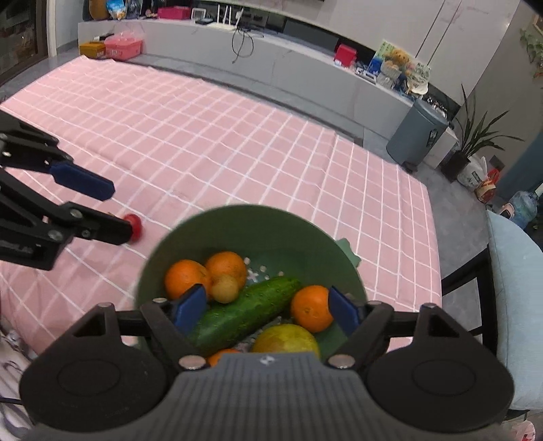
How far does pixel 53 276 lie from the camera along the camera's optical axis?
8.37 inches

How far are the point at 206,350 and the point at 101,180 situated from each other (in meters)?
0.16

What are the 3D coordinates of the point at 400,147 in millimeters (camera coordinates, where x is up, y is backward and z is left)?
(489, -1326, -802)

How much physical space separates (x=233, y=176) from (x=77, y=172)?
248 mm

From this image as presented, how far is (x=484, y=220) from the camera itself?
4.641 feet

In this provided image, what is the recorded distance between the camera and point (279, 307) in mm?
239

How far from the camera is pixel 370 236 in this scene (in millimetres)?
372

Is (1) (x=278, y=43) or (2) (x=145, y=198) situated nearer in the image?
(2) (x=145, y=198)

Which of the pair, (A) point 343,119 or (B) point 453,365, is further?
(A) point 343,119

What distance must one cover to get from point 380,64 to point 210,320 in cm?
182.3

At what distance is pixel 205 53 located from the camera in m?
1.44

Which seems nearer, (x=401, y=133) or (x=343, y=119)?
(x=401, y=133)

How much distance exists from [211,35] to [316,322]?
1.83m

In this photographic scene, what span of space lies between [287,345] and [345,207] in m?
0.26

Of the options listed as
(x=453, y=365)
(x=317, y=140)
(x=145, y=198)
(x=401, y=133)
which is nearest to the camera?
(x=453, y=365)

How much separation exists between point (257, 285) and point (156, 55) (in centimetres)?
210.1

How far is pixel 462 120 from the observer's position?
1317mm

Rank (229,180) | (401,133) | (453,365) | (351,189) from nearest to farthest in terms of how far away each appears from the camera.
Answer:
(453,365) → (229,180) → (351,189) → (401,133)

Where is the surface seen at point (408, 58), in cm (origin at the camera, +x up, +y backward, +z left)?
(112.6, -120.5, -93.6)

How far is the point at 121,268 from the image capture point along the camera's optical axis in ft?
0.81

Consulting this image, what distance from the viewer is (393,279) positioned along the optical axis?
33.5 cm

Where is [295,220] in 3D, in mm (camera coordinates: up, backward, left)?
(8, -246, -28)

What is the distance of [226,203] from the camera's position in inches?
13.24
